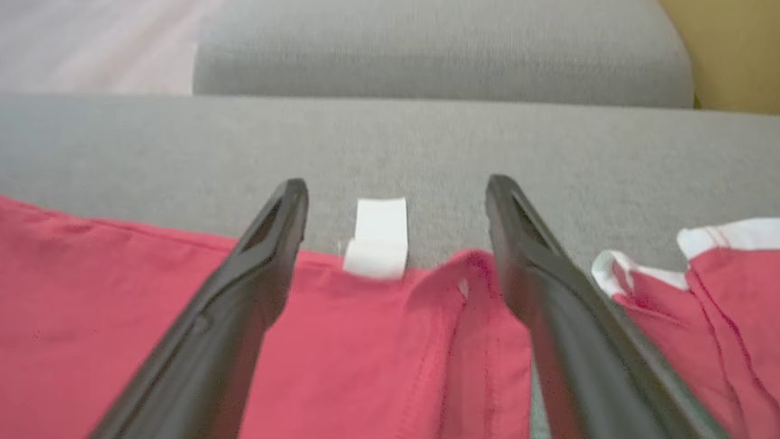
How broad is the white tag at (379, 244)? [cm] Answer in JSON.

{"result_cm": 2.6}

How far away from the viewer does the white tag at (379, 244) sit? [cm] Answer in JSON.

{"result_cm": 20.6}

